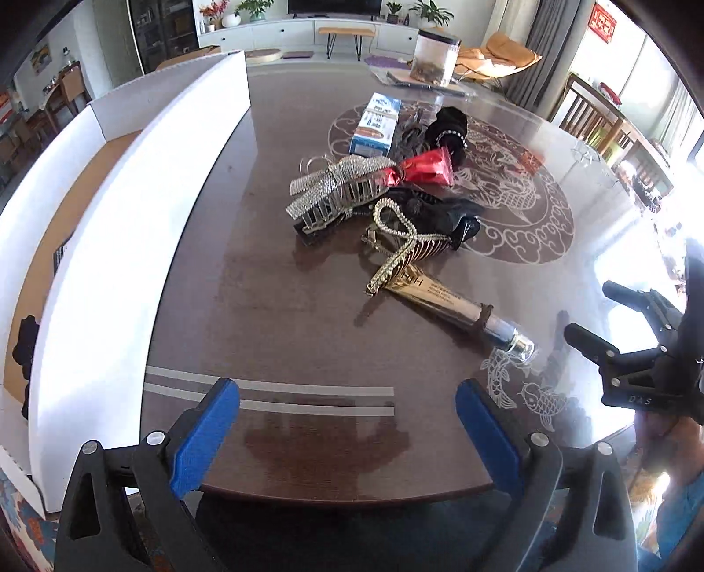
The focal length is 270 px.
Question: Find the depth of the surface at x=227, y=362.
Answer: 16.8 cm.

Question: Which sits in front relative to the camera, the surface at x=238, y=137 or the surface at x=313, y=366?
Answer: The surface at x=313, y=366.

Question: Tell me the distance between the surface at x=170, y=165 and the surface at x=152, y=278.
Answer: 9.8 cm.

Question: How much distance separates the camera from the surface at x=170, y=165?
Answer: 17.2 cm.

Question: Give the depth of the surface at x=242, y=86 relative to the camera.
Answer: 26.5 cm.

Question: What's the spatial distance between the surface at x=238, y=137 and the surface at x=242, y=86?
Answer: 9.9 cm.

